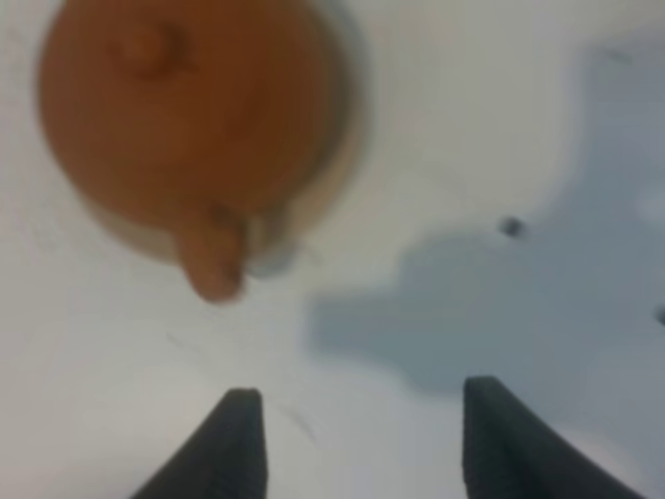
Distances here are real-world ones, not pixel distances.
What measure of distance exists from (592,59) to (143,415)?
0.21m

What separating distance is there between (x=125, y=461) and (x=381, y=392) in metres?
0.10

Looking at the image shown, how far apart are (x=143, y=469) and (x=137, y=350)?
0.140ft

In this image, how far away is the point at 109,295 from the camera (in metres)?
0.23

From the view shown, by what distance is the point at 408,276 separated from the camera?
0.23 metres

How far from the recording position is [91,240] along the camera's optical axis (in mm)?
232

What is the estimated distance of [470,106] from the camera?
0.750 ft

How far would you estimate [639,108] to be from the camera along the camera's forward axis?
0.748 feet

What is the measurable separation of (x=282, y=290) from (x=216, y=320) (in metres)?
0.03

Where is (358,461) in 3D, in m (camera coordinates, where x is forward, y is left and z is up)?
(0.233, -0.009, -0.077)

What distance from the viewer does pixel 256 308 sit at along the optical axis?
0.755ft

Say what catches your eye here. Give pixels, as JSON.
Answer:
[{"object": "teapot", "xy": [188, 115]}]

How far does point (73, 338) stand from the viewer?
23.2 centimetres

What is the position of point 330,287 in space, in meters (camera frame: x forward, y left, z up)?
(0.229, 0.001, -0.013)

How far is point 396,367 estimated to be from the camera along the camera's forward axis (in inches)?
9.14
